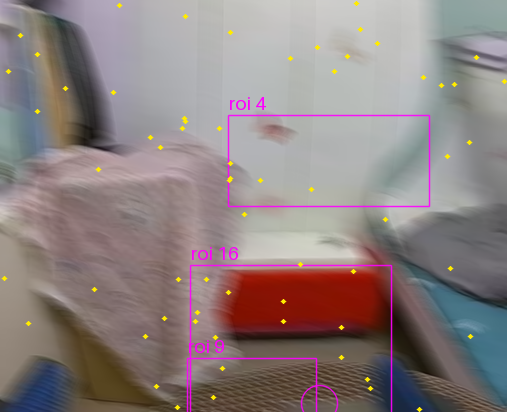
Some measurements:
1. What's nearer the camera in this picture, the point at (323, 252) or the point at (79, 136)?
point at (79, 136)
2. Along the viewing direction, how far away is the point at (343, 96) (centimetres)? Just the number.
166
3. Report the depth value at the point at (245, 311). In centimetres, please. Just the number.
153
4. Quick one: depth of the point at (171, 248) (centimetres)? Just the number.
102
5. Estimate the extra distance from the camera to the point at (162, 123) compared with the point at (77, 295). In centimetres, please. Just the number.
60
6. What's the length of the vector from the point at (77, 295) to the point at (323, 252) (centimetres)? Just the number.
100
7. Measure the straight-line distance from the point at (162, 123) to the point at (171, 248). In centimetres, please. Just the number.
82
